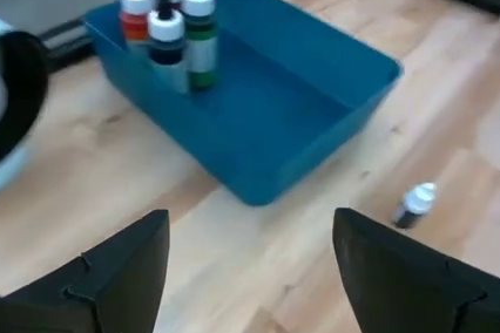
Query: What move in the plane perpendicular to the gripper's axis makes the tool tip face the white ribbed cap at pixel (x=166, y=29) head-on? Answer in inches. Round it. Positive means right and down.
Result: (-2, -2)
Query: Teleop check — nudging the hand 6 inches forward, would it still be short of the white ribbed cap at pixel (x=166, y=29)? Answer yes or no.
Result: yes
